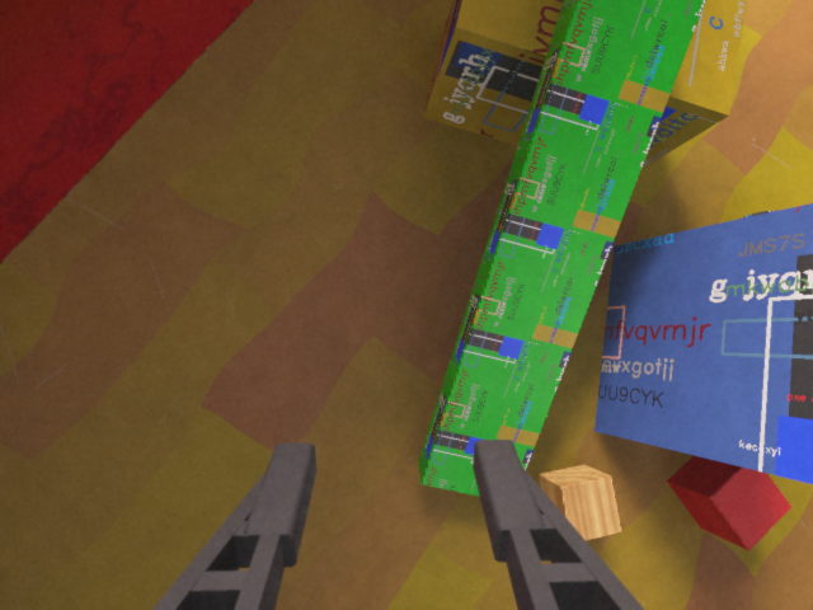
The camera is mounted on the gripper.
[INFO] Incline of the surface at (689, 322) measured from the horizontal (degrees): 75
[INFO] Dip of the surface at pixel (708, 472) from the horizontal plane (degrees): 90
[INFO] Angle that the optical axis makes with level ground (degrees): 80
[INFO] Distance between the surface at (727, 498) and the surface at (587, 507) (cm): 7.4
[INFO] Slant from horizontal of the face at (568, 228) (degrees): 22
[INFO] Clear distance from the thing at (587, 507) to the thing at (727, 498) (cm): 4.8
